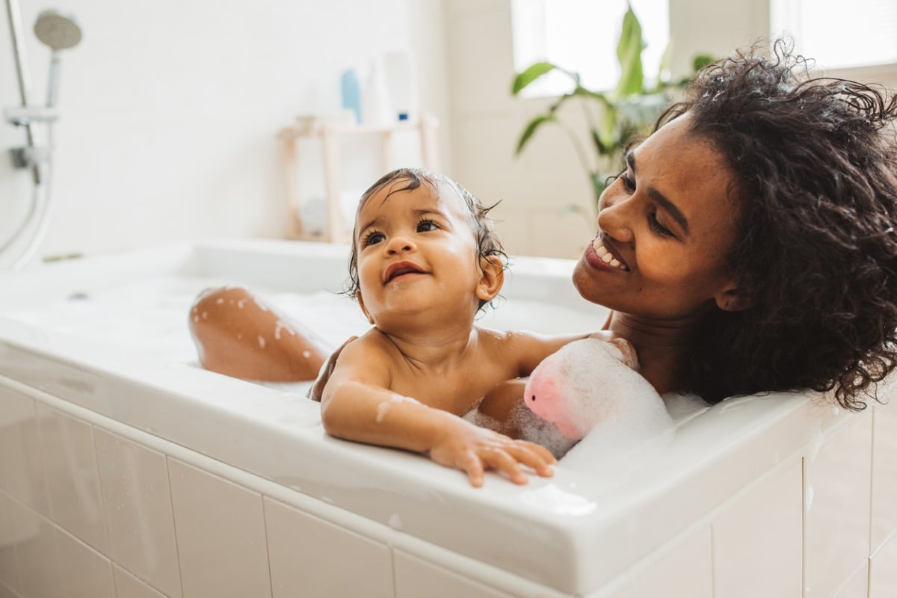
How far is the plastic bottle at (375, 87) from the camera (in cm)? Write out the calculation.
Edge pixels: (377, 58), (377, 124)
Physical size: about 24.6 cm
Apparent size = 124 - 58 = 66 px
Focal length: about 820 px
Depth = focal length * physical size / apparent size = 820 * 24.6 / 66 = 305.6 cm
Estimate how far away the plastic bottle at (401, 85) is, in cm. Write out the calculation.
Edge pixels: (398, 50), (405, 121)
Physical size: about 27.2 cm
Apparent size = sqrt((405 - 398)^2 + (121 - 50)^2) = 71 px
Depth = focal length * physical size / apparent size = 820 * 27.2 / 71 = 314.1 cm
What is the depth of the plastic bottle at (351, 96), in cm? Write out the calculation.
Edge pixels: (353, 68), (356, 122)
Physical size: about 20.5 cm
Apparent size = sqrt((356 - 353)^2 + (122 - 68)^2) = 54 px
Depth = focal length * physical size / apparent size = 820 * 20.5 / 54 = 311.3 cm
